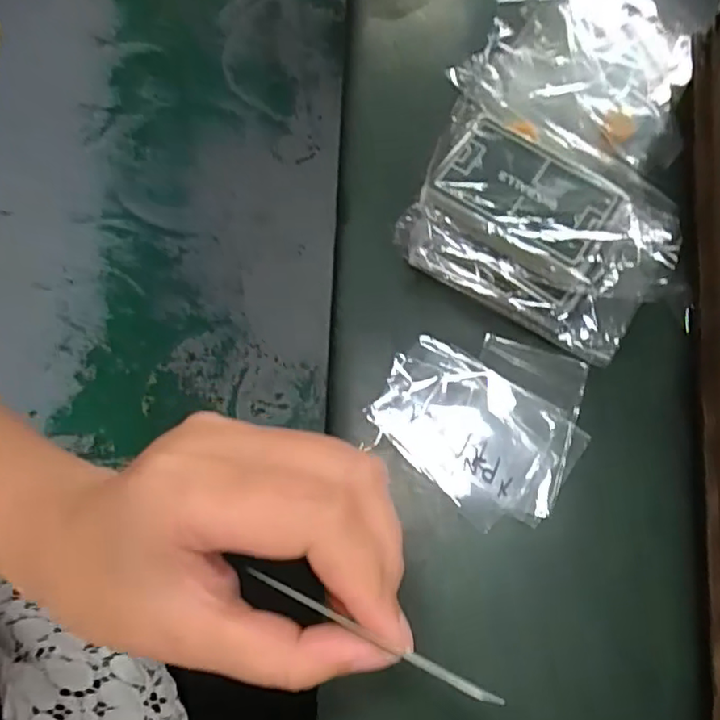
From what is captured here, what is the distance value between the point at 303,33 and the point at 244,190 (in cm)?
44.9

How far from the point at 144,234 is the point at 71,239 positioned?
0.14 meters

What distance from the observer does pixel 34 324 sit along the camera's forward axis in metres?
1.23

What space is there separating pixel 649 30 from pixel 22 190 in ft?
4.26

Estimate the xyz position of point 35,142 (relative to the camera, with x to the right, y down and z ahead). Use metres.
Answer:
(-0.635, -0.411, 1.454)

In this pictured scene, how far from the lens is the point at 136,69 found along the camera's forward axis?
1.52 m

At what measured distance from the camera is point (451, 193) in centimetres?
30.0

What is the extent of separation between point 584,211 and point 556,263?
30mm

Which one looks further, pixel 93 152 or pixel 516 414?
pixel 93 152

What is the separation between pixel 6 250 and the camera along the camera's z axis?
4.362 ft

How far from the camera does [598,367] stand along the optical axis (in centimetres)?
29.3

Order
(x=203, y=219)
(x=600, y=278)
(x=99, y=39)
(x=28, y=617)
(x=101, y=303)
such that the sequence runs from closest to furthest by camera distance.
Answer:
(x=600, y=278), (x=28, y=617), (x=101, y=303), (x=203, y=219), (x=99, y=39)

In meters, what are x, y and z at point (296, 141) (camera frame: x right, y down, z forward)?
(-0.107, -0.436, 1.392)

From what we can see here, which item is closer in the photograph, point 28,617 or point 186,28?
point 28,617

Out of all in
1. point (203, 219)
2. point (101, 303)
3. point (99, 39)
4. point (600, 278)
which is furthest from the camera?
point (99, 39)

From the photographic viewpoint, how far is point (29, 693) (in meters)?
0.31

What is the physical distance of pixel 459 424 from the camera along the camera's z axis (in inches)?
11.37

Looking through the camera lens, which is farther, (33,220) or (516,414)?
(33,220)

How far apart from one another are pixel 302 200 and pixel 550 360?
1121mm

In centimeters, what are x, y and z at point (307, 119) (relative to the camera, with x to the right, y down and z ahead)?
(-8.3, -48.8, 141.2)

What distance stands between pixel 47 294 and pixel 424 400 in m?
1.14

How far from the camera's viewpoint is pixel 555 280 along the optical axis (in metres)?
0.28

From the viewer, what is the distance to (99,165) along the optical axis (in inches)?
55.49
